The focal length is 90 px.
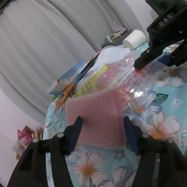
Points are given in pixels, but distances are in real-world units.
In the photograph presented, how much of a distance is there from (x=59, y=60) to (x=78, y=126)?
1153 millimetres

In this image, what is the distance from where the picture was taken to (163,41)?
0.241 ft

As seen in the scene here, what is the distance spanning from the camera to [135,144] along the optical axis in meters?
0.06

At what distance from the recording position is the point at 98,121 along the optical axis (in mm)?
108

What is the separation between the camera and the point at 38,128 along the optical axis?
870mm

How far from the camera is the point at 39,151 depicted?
54 mm

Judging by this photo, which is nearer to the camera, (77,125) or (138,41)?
(77,125)

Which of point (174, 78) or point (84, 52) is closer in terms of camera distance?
point (174, 78)

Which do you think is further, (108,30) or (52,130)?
(108,30)

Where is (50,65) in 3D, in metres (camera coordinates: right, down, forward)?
(-0.577, -0.369, 1.022)

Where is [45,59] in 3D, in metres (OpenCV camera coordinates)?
(-0.635, -0.439, 0.967)

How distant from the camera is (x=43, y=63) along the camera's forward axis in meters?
0.97

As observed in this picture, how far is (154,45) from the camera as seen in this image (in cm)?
8.6

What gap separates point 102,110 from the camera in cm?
10.6

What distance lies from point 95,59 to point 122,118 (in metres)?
0.17

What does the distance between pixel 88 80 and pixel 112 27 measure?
1.58 meters

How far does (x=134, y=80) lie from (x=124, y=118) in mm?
63
